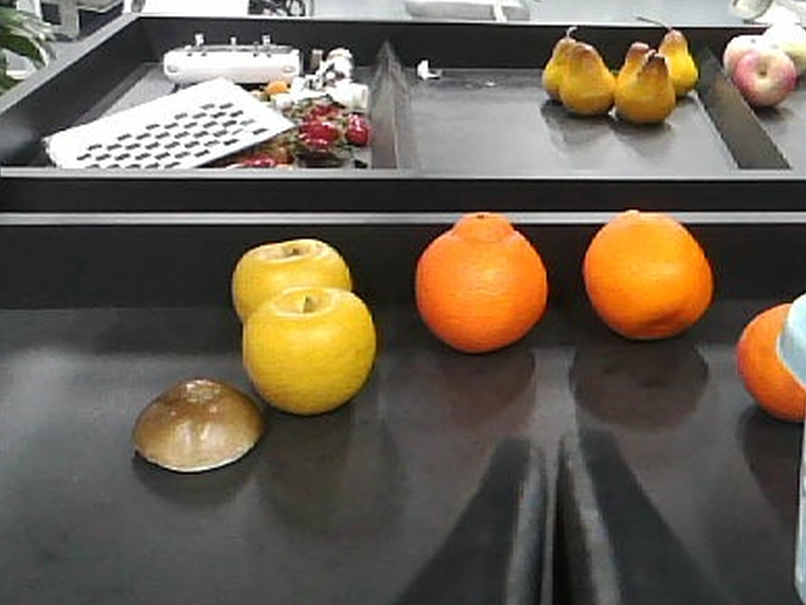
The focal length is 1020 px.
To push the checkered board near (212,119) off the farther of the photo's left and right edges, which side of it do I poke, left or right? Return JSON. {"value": "left"}
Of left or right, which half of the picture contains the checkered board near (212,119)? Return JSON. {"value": "left"}
